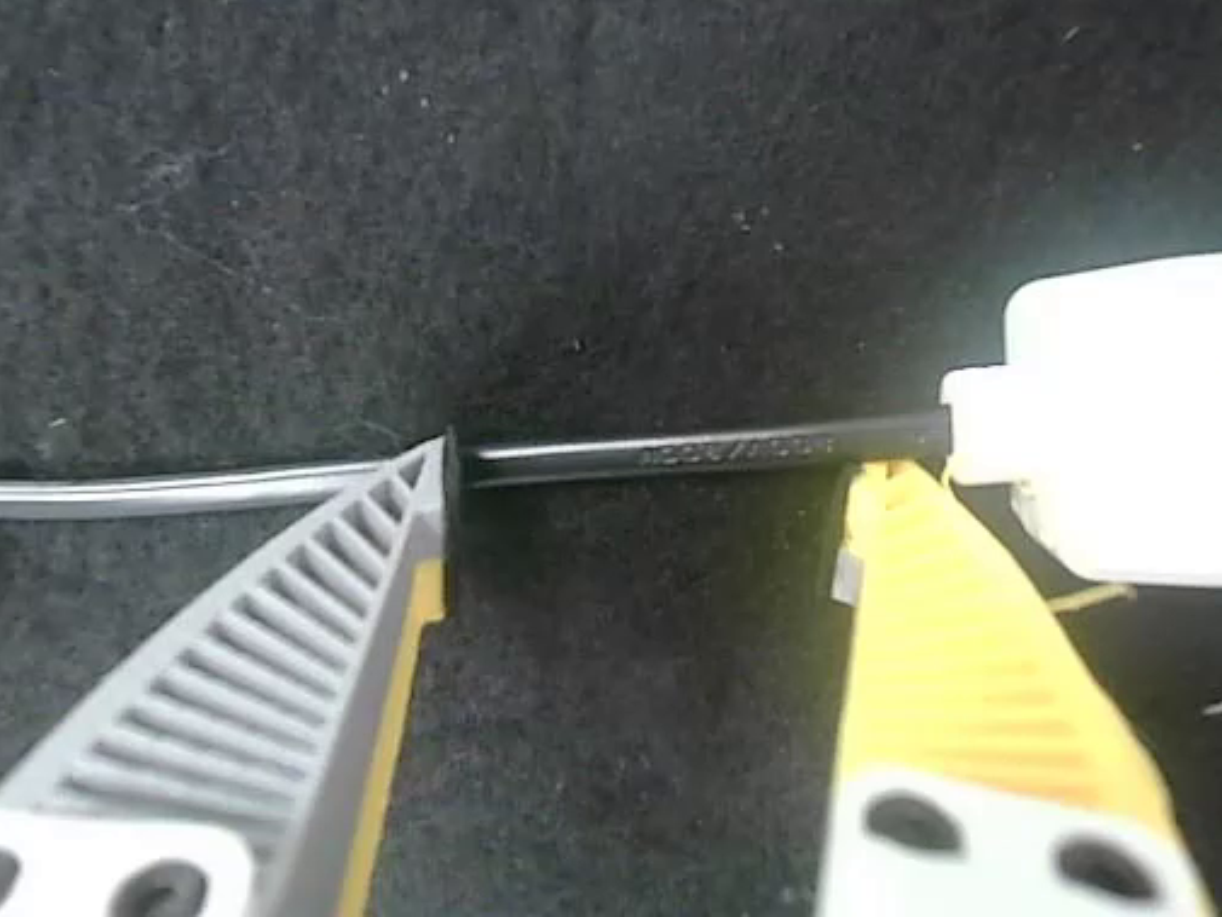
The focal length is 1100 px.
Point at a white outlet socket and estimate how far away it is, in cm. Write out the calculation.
Pixel: (1191, 417)
Edges: (1155, 262), (1155, 584)
Apparent size = 584 - 262 = 322 px
Real size ≈ 3.0 cm
Depth = focal length · real size / apparent size = 1100 · 3.0 / 322 = 10.2 cm
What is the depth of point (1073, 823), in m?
0.068
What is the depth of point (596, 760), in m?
0.127
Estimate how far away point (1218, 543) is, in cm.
10.1
